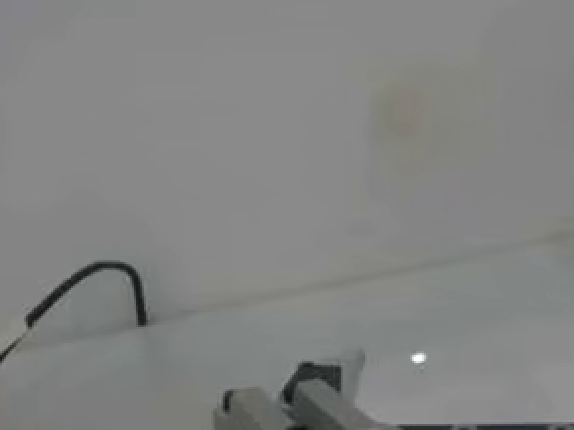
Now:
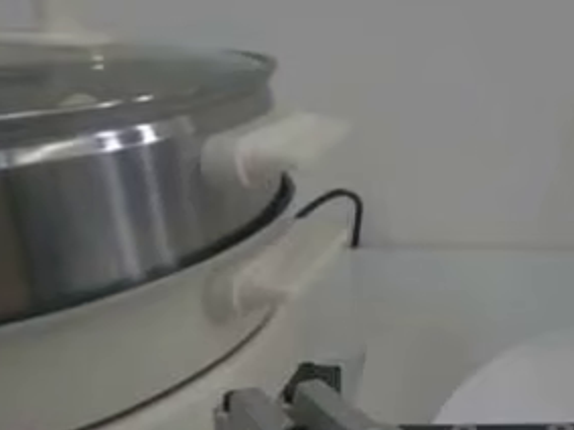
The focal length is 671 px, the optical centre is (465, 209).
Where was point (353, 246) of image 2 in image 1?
[142, 323]
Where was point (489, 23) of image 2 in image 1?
[238, 41]
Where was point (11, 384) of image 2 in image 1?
out of view
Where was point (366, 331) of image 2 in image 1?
[140, 428]
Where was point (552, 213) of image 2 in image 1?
[359, 240]
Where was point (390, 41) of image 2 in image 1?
[124, 79]
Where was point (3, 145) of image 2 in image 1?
out of view
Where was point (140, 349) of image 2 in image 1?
out of view
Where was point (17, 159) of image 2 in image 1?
out of view
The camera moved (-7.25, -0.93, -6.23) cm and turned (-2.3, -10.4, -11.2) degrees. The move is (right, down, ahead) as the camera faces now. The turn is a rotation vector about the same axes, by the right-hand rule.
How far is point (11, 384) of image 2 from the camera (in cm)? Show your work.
Same point in image 1: out of view, so can't triangulate
Depth ≈ 24.4 cm
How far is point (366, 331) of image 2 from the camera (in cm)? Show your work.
Same point in image 1: (140, 428)
Lens distortion: small
Without the rotation = (140, 428) rotated by (2.3, 10.4, 11.2) degrees = (251, 334)
Shift in x = 251 - 366 = -115 px
Pixels from centre = 251 - 465 = -214 px
Depth = (focal length * move right - pixels from centre * move ahead) / shift = (671 * (-7.25) - (-214) * (-6.23)) / (-115) = (-4864.75 - 1333.22) / (-115) = -6197.97 / (-115) = 53.9 cm
